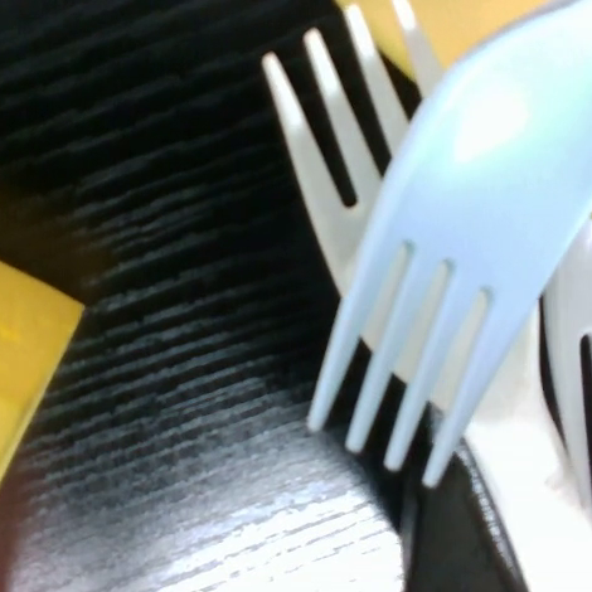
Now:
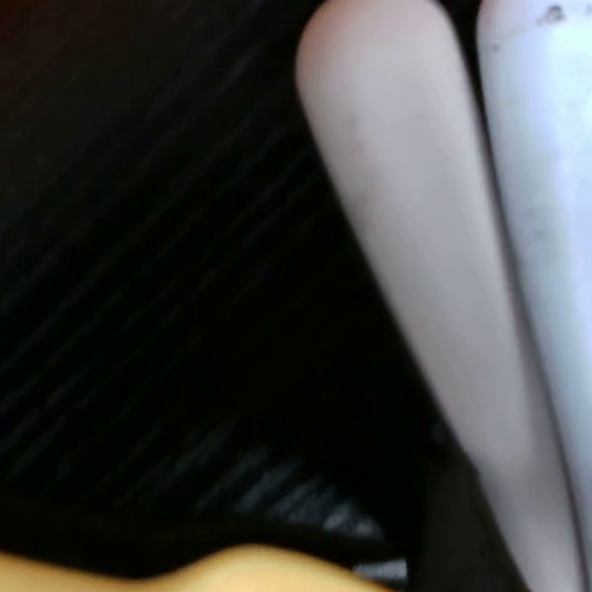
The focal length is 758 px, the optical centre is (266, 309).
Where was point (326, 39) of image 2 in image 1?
out of view
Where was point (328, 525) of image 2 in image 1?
out of view
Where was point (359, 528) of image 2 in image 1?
out of view
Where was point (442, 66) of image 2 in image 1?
out of view
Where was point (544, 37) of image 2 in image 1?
out of view
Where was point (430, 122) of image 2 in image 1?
out of view
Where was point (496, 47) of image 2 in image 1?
out of view
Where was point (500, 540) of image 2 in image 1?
on the gripper
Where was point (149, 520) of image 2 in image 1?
out of view
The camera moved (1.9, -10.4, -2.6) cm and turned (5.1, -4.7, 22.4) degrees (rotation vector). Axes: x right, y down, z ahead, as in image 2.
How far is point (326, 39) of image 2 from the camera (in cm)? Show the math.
In image 1: out of view, so can't triangulate
Estimated depth ≈ 10.0 cm
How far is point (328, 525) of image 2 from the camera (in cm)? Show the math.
In image 1: out of view, so can't triangulate
Estimated depth ≈ 12.1 cm
